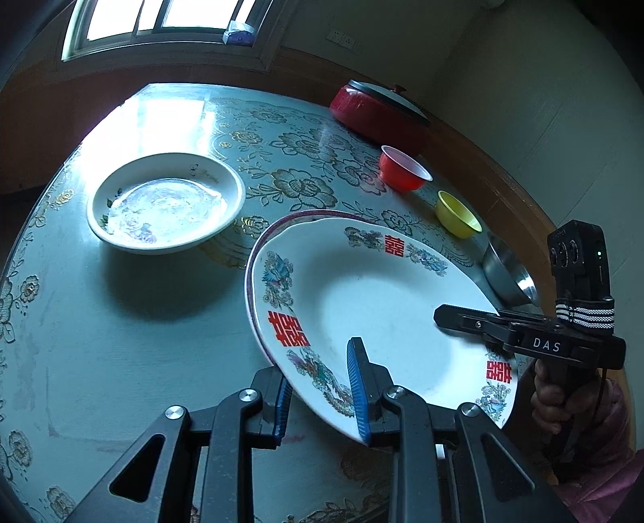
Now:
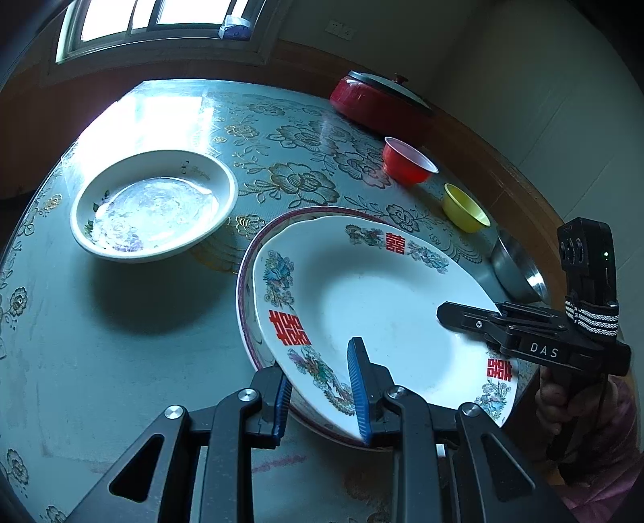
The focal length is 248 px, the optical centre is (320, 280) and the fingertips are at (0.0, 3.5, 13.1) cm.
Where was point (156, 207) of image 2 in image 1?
[167, 206]
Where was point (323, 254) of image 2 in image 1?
[323, 256]
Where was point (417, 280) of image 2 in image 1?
[416, 282]
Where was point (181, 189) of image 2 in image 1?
[191, 190]
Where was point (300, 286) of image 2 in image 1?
[299, 287]
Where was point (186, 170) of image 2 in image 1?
[196, 173]
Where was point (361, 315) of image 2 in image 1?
[360, 315]
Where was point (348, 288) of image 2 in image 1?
[347, 289]
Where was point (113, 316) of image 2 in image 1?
[126, 303]
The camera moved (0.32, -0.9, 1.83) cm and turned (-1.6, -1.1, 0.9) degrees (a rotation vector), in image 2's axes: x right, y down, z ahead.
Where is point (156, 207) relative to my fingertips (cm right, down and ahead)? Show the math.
In image 1: (167, 206)
Lens distortion: too large to triangulate
Depth ≈ 17.5 cm
Right of the camera ≈ -14.3 cm
Down from the camera ≈ -6.4 cm
From the fingertips = (right, down, depth) − fingertips = (-14.3, -6.4, 17.5) − (0.0, 3.5, 13.1) = (-14.3, -9.9, 4.4) cm
Between the fingers? no
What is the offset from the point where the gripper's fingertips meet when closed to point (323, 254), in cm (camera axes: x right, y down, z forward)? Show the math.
In image 1: (323, 256)
Lens distortion: small
Without the rotation = (323, 256) rotated by (1.6, 1.1, -0.9) degrees = (327, 249)
Disparity in y = 249 − 254 = -5 px, too small to triangulate
Depth ≈ 18.1 cm
Right of the camera = (x − centre x) × depth / focal length = (323 − 320) × 18.1 / 248 = 0.2 cm
Down from the camera = (y − centre y) × depth / focal length = (254 − 280) × 18.1 / 248 = -1.9 cm
From the fingertips = (right, down, depth) − fingertips = (0.2, -1.9, 18.1) − (0.0, 3.5, 13.1) = (0.2, -5.4, 5.0) cm
Between the fingers? no
